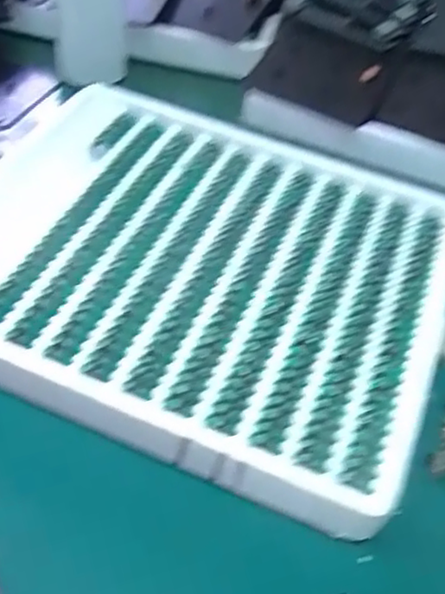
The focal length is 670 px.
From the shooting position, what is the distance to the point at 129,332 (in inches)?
15.63

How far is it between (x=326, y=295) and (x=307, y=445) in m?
0.119

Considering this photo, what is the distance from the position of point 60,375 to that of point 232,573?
0.450 feet

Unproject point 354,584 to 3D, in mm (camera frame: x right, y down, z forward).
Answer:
(67, 146, 336)

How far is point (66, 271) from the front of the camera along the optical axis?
425 millimetres

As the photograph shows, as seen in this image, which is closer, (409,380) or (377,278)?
(409,380)

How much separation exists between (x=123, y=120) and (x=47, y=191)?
0.122 metres

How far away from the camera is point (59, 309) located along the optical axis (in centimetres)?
40.1

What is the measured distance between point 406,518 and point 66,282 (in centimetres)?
24.2

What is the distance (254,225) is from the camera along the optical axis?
1.596 ft

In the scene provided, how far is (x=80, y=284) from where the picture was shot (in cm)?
41.9

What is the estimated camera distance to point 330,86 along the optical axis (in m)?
0.621

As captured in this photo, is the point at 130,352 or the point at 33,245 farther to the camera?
the point at 33,245

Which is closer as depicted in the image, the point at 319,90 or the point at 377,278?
the point at 377,278

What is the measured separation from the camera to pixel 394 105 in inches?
24.57

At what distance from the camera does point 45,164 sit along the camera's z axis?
0.493m

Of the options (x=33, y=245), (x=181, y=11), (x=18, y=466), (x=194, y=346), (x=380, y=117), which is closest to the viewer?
(x=18, y=466)

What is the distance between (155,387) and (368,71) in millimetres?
404

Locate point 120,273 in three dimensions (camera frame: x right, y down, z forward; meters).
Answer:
(-0.066, -0.015, 0.432)

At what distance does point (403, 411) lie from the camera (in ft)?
1.289

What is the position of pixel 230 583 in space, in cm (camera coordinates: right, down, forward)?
(0.4, 14.3, 32.6)

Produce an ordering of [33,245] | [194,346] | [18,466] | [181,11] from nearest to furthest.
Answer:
[18,466], [194,346], [33,245], [181,11]

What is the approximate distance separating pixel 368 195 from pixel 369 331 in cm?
14.3
